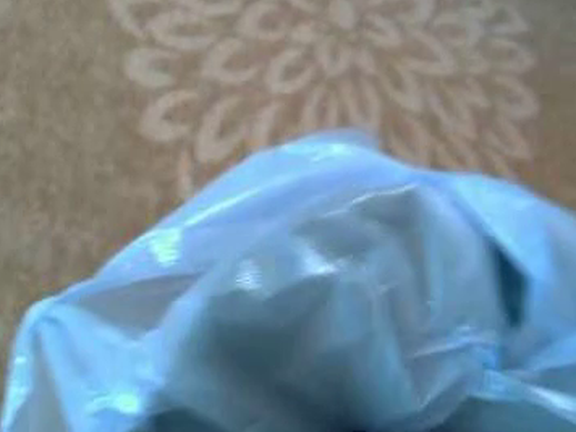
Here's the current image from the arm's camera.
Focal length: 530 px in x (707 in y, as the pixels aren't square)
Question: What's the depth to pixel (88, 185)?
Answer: It's about 448 mm away.

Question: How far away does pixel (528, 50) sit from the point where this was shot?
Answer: It's about 591 mm away.

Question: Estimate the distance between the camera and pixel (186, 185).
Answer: The camera is 464 mm from pixel (186, 185).

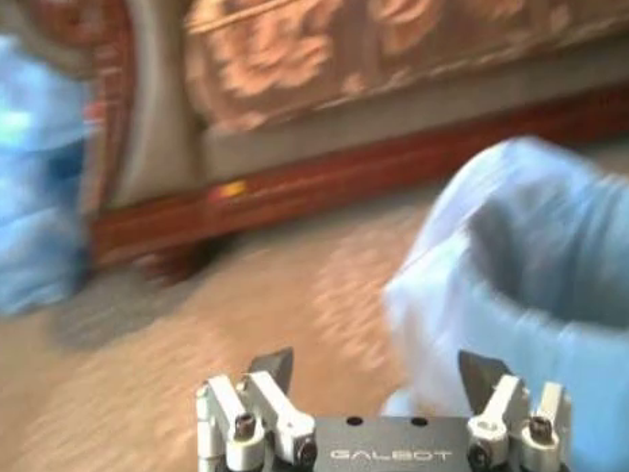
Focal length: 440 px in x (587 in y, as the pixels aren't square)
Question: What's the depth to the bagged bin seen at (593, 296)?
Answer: It's about 433 mm away.

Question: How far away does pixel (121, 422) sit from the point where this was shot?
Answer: It's about 744 mm away.

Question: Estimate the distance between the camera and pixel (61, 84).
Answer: The camera is 1102 mm from pixel (61, 84).

